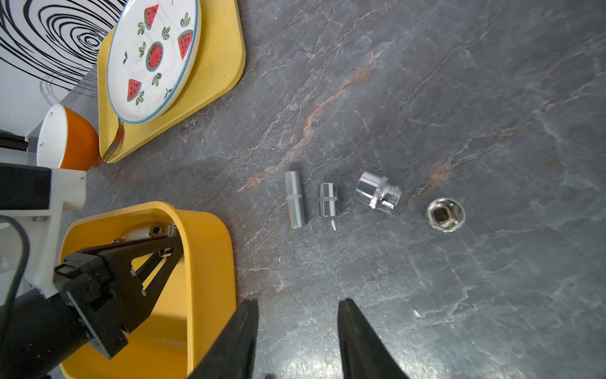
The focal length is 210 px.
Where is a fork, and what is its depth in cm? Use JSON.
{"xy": [118, 137], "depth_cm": 34.4}
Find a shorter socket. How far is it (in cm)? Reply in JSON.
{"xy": [327, 188], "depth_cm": 17.3}
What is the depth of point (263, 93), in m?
0.23
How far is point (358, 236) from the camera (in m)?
0.17
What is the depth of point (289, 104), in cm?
21.2
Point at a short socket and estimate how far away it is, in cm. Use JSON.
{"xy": [375, 192], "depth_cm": 14.7}
